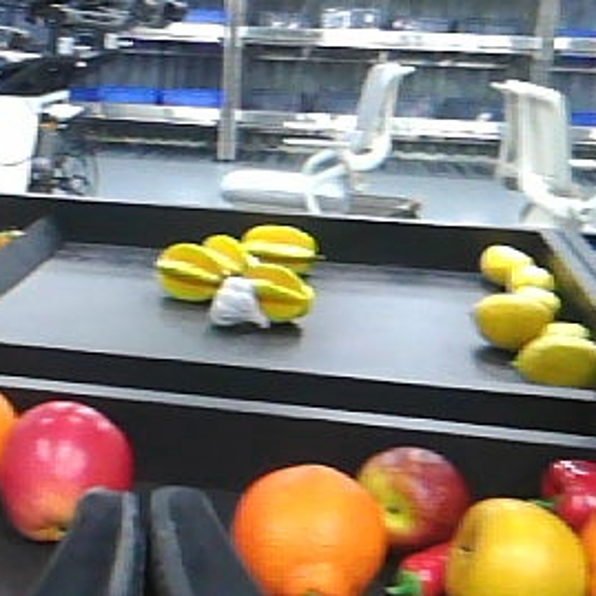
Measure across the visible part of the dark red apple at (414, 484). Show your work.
Physical span ≈ 6.9 cm
Edge pixels: (396, 446), (440, 540)
Span in pixels = sqrt((440 - 396)^2 + (540 - 446)^2) = 104 px
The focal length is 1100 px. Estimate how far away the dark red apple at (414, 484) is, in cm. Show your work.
Distance = focal length * physical span / span in pixels = 1100 * 6.9 / 104 = 73.0 cm
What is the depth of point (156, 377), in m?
0.962
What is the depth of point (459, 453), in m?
0.819
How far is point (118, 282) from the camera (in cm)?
147.7
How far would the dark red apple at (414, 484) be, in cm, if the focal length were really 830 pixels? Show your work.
Distance = focal length * physical span / span in pixels = 830 * 6.9 / 104 = 55.1 cm
